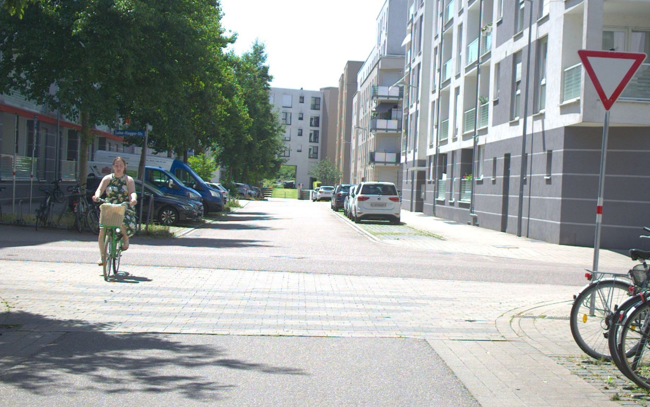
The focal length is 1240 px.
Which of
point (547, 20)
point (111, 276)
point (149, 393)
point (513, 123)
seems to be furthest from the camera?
point (513, 123)

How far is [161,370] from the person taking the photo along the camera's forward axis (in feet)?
32.3

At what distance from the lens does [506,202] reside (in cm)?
4343

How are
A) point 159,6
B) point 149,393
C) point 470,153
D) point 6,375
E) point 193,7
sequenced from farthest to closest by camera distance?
point 470,153 > point 193,7 > point 159,6 > point 6,375 > point 149,393

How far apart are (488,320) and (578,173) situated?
19.2 m

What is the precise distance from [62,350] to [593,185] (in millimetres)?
23451

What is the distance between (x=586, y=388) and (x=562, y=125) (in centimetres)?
2565

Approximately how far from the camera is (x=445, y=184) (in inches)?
2421

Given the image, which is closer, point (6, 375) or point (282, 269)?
point (6, 375)

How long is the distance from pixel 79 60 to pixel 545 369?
964 inches

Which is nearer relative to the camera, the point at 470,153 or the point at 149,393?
the point at 149,393

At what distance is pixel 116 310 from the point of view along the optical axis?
1430cm

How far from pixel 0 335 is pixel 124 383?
3392 millimetres

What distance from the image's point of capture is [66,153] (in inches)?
2254

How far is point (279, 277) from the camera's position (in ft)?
64.0

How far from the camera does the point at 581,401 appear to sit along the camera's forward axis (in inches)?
351

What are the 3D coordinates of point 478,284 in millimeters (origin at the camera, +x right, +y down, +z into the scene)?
(2453, 1281, 19837)

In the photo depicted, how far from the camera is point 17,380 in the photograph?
9.35m

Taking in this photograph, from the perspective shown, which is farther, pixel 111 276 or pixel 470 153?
pixel 470 153

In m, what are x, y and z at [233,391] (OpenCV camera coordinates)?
(-0.67, 1.36, 9.03)

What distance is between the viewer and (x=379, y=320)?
45.9 feet

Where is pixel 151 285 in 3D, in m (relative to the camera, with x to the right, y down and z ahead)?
(-2.43, 1.14, 17.41)

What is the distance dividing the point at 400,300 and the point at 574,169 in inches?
682
